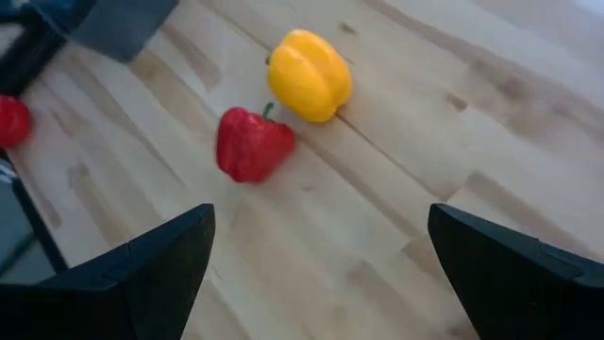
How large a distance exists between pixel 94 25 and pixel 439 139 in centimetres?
42.0

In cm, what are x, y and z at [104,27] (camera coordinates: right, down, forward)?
(-24.6, -17.9, 38.2)

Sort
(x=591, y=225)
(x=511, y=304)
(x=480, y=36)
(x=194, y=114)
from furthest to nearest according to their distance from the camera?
(x=194, y=114) → (x=480, y=36) → (x=591, y=225) → (x=511, y=304)

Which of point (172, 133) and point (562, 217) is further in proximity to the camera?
point (172, 133)

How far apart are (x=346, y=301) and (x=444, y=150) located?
16.9cm

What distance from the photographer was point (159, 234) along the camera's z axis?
8.0 centimetres

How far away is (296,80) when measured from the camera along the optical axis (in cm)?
27.2

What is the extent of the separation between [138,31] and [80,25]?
69mm

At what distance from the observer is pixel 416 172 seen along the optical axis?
0.293m

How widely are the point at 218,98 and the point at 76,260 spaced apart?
0.276 metres

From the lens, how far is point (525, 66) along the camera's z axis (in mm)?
284

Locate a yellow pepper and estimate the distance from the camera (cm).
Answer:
(310,76), 27.0 cm

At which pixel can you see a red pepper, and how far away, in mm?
(251, 143), 284 mm

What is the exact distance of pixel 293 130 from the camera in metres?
0.339

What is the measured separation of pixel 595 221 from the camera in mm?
245

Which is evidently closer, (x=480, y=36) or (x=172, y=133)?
(x=480, y=36)

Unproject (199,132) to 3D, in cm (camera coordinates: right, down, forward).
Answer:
(-12.3, -4.7, 37.6)

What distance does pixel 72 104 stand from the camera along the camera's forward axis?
454 mm

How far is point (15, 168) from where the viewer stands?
18.12 inches
